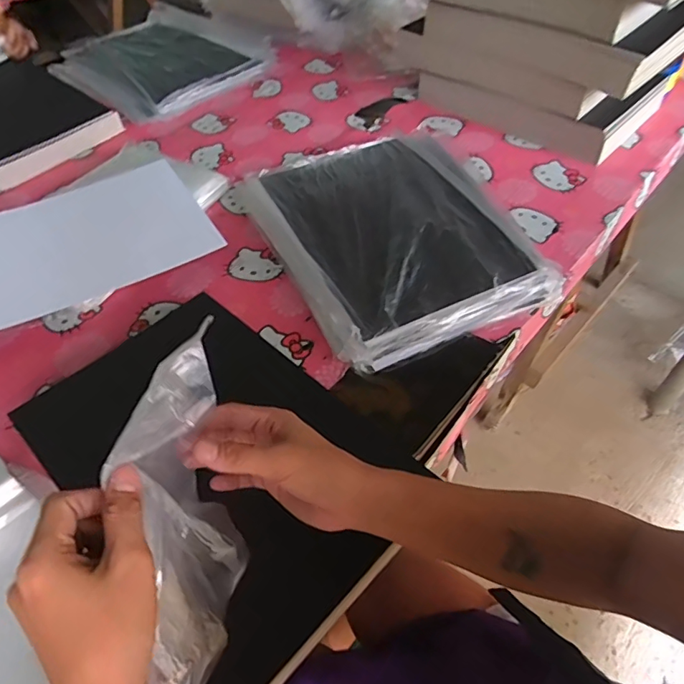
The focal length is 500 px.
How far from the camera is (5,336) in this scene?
659 millimetres

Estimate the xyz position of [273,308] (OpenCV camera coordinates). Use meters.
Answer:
(-0.092, -0.045, 0.676)

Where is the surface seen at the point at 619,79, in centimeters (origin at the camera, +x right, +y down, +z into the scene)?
(42.6, -40.1, 77.3)

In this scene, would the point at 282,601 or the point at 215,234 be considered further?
the point at 215,234

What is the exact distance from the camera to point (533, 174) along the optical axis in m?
0.856

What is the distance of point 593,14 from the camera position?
2.567 feet

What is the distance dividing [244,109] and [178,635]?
3.301 feet

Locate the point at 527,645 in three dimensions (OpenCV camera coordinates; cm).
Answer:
(19.8, 32.4, 53.8)

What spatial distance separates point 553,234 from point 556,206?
0.079m

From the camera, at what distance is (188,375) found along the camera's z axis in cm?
35.9

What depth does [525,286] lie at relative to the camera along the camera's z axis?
64.3 cm

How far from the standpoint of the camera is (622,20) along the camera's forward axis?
76.9 centimetres

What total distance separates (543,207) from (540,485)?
97.1 centimetres

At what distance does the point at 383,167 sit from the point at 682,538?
2.086ft

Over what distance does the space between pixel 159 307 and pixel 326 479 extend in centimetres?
43.4

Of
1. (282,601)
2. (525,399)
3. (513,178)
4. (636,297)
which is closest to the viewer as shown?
(282,601)

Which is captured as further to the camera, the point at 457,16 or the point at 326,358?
the point at 457,16

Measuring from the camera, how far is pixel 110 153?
0.969 metres

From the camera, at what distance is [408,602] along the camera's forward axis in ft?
1.962

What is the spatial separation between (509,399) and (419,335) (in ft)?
3.332

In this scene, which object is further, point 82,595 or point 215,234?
point 215,234

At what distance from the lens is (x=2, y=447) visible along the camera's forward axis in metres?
0.553

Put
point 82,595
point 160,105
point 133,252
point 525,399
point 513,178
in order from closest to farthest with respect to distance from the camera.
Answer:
point 82,595, point 133,252, point 513,178, point 160,105, point 525,399
